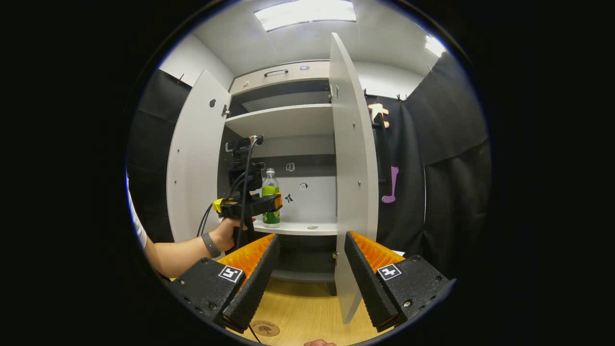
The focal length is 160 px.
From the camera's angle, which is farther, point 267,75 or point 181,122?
point 267,75

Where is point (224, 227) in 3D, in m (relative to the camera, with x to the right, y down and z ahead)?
(-0.174, 0.098, 0.308)

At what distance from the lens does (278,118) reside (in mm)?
603

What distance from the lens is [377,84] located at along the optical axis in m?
1.152

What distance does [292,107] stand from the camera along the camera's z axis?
51.4cm

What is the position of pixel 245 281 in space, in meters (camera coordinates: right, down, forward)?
(-0.035, 0.064, 0.074)

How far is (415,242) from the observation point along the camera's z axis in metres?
0.954

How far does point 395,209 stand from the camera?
101.7 cm

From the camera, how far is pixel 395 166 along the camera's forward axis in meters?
1.031

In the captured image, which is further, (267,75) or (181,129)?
(267,75)

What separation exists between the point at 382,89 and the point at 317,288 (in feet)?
6.093

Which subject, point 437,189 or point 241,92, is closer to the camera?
point 241,92

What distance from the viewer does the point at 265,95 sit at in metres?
0.619

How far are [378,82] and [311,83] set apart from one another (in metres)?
1.231

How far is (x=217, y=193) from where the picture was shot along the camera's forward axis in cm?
60.5

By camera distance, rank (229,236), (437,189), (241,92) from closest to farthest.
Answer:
(229,236), (241,92), (437,189)

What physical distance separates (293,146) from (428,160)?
39.54 inches

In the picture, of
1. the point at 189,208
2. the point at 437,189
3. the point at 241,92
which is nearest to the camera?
the point at 189,208

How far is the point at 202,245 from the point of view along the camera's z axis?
0.916 feet

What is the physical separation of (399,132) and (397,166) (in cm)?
32.4

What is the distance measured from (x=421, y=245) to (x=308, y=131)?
127.0 centimetres

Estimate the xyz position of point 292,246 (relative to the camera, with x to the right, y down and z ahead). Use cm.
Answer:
(-5.5, 34.2, 76.9)

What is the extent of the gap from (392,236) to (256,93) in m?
1.349
